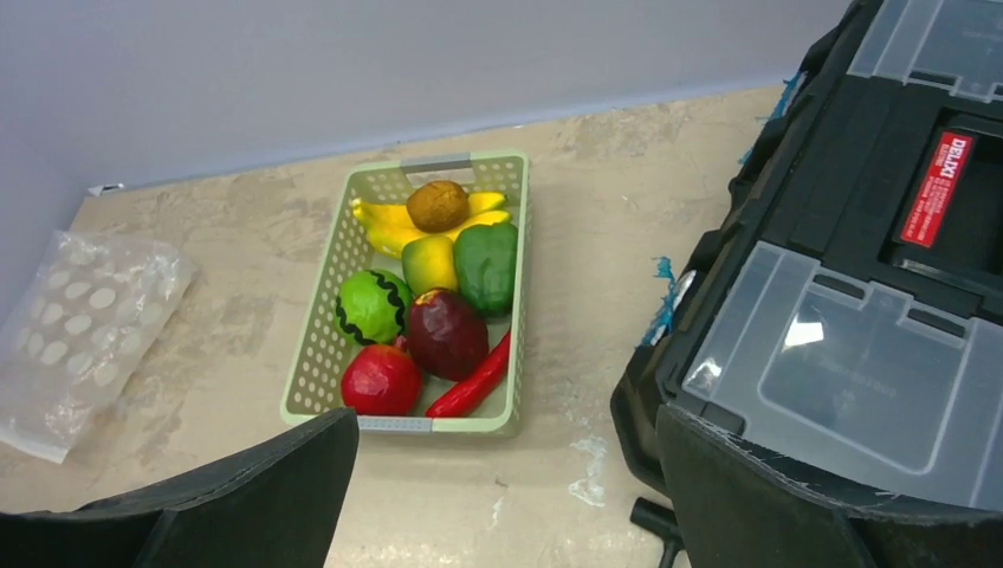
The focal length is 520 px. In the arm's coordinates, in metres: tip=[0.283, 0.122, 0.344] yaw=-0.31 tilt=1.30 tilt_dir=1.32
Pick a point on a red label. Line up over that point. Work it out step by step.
Red label: at (956, 144)
Going straight down, the gripper lands at: (597, 540)
Gap right in the image ≈ 0.247 m
Gap up in the image ≈ 0.182 m
Image right, in the arm's axes = (cos(yaw), sin(yaw)) = (cos(-0.31), sin(-0.31)) = (0.952, -0.305)
Image up, in the arm's axes = (-sin(yaw), cos(yaw)) = (0.305, 0.952)
Move = gap right · image right + gap up · image up = 0.247 · (0.952, -0.305) + 0.182 · (0.305, 0.952) = (0.291, 0.098) m
New position = tip + move = (0.283, 0.122) + (0.291, 0.098) = (0.574, 0.220) m
Length of the move = √(0.291² + 0.098²) = 0.307 m
Already lined up (within 0.02 m)? 0.307 ≥ 0.02, so no
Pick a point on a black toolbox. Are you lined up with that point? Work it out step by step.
Black toolbox: at (820, 373)
Going straight down, the gripper lands at: (597, 540)
Gap right in the image ≈ 0.132 m
Gap up in the image ≈ 0.050 m
Image right, in the arm's axes = (cos(yaw), sin(yaw)) = (cos(-0.31), sin(-0.31)) = (0.952, -0.305)
Image up, in the arm's axes = (-sin(yaw), cos(yaw)) = (0.305, 0.952)
Move = gap right · image right + gap up · image up = 0.132 · (0.952, -0.305) + 0.050 · (0.305, 0.952) = (0.141, 0.007) m
New position = tip + move = (0.283, 0.122) + (0.141, 0.007) = (0.424, 0.129) m
Length of the move = √(0.141² + 0.007²) = 0.141 m
Lined up (within 0.02 m)? 0.141 ≥ 0.02, so no
